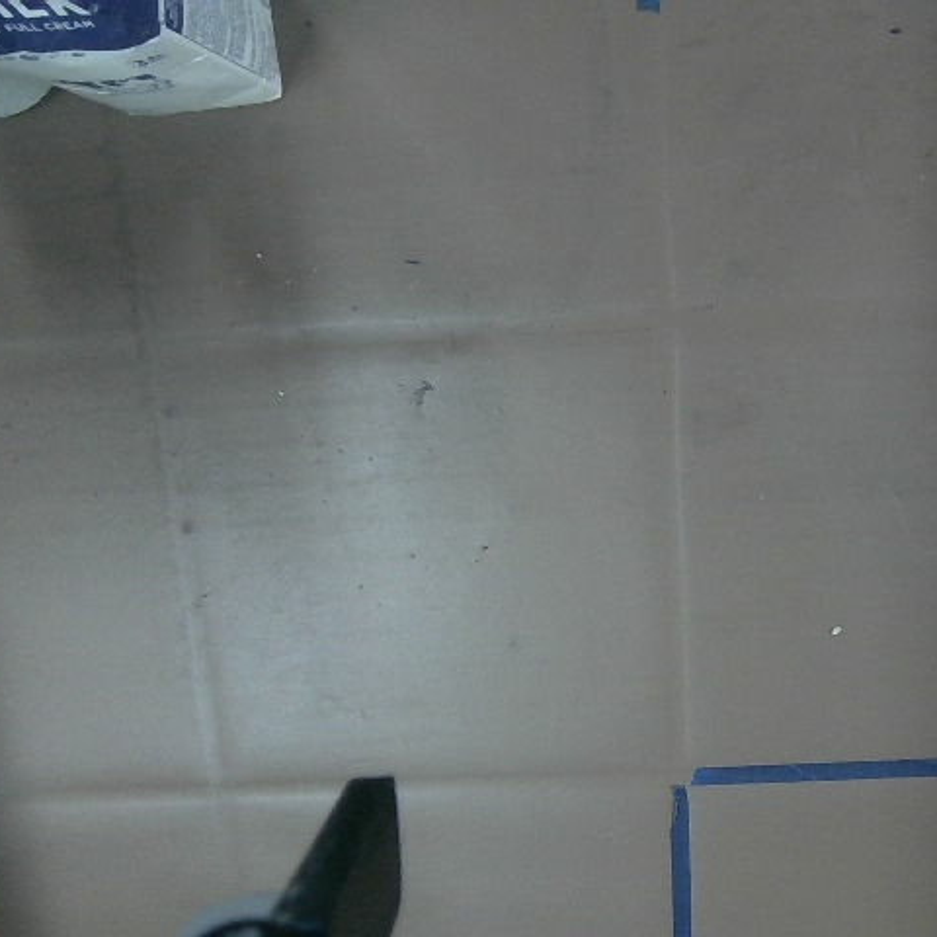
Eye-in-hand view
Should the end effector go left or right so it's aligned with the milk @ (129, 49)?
Pretty sure it's left.

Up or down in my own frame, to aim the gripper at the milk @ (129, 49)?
The gripper should go up.

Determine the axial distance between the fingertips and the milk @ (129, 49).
About 171 millimetres, forward only.

